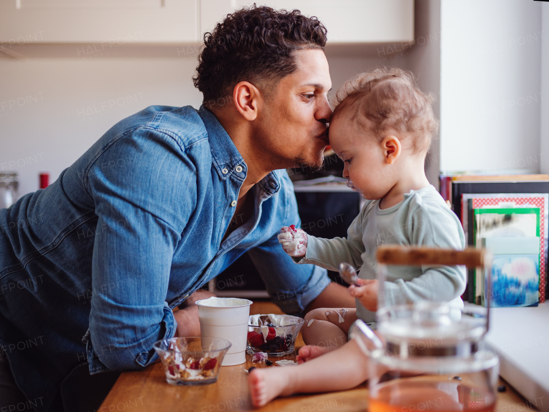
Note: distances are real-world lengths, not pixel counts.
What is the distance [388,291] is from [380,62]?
1804 millimetres

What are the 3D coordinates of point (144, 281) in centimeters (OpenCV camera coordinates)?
(-22, 12, 76)

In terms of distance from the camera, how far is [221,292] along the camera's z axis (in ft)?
5.72

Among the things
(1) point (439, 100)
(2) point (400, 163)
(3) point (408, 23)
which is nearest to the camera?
(2) point (400, 163)

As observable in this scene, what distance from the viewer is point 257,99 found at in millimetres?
1051

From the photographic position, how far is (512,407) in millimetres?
615

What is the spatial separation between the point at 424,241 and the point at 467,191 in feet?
2.04

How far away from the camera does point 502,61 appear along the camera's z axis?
146 cm

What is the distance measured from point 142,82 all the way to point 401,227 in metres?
1.86

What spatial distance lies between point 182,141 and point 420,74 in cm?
128

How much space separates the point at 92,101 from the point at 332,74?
1.20 m

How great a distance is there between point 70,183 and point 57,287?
0.23m

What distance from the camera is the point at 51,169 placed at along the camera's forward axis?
2.29 m

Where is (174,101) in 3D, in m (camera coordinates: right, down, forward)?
(-0.50, -0.52, 2.28)

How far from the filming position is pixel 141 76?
2.28 m

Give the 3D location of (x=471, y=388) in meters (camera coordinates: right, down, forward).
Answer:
(0.24, 0.22, 0.55)

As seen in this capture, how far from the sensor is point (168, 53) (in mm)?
2197

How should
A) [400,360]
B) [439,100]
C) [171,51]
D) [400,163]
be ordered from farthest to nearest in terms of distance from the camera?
[171,51] > [439,100] > [400,163] > [400,360]

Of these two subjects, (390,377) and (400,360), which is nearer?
(400,360)

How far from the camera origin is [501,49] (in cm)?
146

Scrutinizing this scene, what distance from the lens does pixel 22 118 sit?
229cm

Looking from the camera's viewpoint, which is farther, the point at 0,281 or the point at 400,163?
the point at 0,281

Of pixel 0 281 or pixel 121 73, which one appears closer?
pixel 0 281
